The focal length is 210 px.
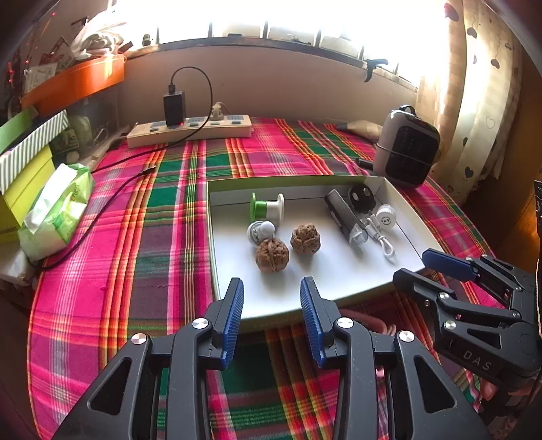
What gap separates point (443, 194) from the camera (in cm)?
35.8

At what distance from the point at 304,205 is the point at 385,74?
1.886ft

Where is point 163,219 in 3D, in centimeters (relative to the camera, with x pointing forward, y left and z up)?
(20.8, 11.8, 1.2)

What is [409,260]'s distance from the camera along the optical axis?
0.678 ft

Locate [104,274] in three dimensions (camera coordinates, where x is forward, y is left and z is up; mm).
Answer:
(151, 161, -43)

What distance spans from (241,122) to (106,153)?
0.967ft

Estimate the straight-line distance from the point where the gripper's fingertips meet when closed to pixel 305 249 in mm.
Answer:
61

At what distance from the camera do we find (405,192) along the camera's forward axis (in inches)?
12.46

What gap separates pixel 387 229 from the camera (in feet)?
0.77

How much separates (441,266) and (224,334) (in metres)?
0.18

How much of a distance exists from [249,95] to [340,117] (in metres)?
0.27

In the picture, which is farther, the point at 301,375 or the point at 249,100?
the point at 249,100

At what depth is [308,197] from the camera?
0.826 feet

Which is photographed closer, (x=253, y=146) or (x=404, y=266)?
(x=404, y=266)

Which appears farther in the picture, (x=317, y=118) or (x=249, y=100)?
(x=317, y=118)

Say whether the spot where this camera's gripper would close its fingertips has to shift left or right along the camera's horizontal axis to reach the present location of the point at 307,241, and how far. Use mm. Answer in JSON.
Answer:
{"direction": "right", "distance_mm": 32}

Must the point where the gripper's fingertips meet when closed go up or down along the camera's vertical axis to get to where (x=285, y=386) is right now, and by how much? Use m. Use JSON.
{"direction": "down", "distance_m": 0.075}

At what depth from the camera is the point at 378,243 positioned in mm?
220

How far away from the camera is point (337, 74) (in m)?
0.43

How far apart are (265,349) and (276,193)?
0.541 feet

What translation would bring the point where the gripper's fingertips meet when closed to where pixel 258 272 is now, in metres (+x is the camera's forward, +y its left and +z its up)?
(0.047, 0.010, -0.002)

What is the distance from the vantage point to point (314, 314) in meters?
0.09

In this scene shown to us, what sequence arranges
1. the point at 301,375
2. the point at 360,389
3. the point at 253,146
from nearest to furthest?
the point at 360,389, the point at 301,375, the point at 253,146

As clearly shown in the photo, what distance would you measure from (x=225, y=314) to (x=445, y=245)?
0.33m

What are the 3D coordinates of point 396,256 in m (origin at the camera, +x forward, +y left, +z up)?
(0.207, -0.144, -0.030)

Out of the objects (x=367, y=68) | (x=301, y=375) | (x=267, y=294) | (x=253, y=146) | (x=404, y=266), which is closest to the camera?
(x=301, y=375)

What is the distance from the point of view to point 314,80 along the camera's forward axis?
1.452 feet
